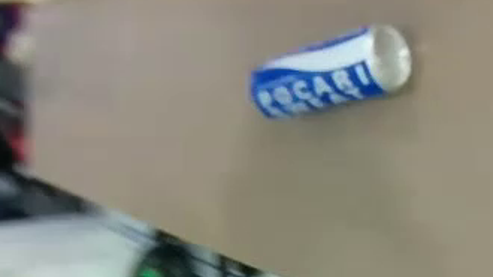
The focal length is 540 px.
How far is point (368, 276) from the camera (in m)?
0.463
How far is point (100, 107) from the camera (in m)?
0.751
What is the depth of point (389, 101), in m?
0.430
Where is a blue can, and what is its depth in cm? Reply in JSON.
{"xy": [360, 65], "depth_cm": 38.3}
